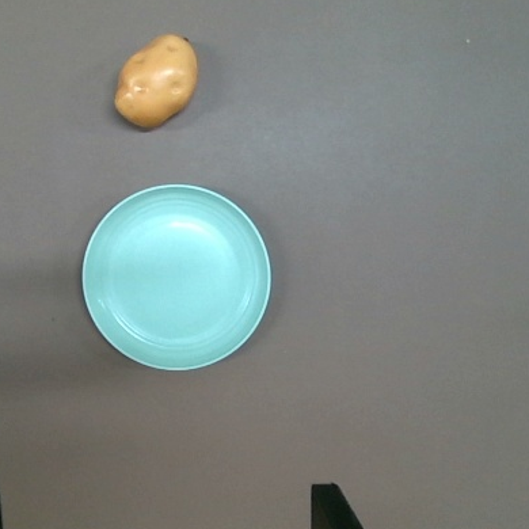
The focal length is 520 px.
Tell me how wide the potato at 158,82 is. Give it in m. 0.07 meters
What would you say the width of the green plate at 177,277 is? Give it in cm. 20 centimeters
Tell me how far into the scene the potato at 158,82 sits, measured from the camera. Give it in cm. 49 centimeters
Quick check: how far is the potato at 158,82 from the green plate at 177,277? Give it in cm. 20 centimeters
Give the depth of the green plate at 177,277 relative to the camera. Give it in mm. 568 millimeters
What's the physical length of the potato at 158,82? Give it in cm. 9 centimeters
